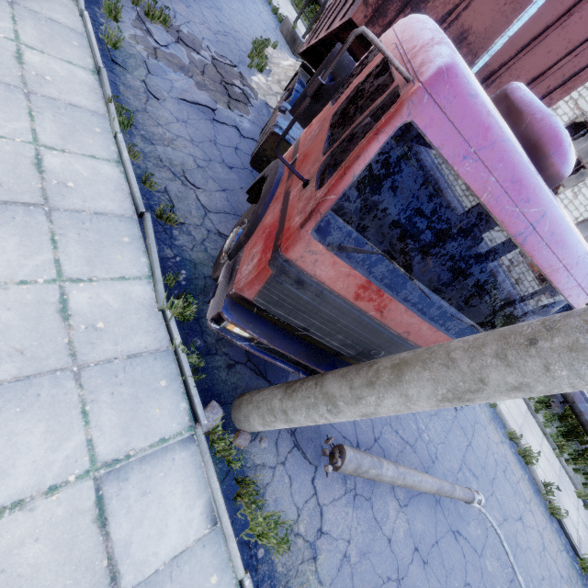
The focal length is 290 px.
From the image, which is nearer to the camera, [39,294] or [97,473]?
[97,473]

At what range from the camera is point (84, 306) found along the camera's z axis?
329 cm

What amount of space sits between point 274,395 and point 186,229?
3009mm

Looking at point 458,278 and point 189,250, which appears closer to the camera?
point 458,278

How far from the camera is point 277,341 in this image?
301 centimetres

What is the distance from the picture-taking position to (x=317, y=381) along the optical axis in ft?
9.41

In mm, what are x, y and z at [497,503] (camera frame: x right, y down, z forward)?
(4640, 4786, 6703)

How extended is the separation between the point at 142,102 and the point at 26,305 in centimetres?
441

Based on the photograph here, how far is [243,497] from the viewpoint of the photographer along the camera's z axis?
3229 mm

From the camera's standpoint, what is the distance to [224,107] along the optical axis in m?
7.18

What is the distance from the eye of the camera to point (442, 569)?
4801 mm

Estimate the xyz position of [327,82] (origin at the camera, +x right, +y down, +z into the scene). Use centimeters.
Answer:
(22, -139, 193)

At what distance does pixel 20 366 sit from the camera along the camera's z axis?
8.98 feet

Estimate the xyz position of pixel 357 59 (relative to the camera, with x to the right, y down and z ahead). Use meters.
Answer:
(1.16, -4.25, 5.32)

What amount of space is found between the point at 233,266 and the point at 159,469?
2.22 m

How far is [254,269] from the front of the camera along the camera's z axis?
2.49 m

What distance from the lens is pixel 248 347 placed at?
10.1 ft

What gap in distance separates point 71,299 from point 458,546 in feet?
24.0

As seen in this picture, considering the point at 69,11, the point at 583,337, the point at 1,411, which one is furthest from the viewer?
the point at 69,11

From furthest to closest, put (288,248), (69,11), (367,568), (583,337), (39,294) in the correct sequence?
(69,11)
(367,568)
(39,294)
(288,248)
(583,337)

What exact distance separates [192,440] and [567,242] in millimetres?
4119

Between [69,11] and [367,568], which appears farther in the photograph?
[69,11]

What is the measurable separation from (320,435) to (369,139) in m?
4.07
